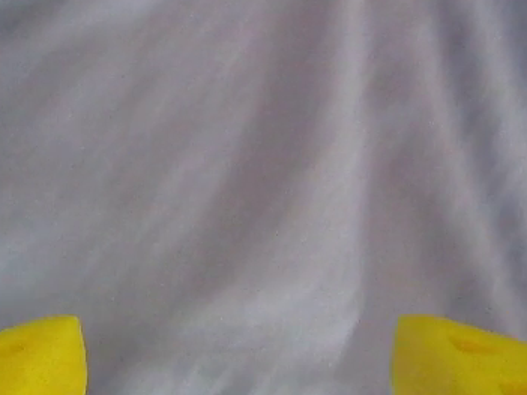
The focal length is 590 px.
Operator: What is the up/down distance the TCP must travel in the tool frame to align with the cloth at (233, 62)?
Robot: Roughly 2.1 cm up.
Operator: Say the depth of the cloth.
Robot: The depth is 14.7 cm.
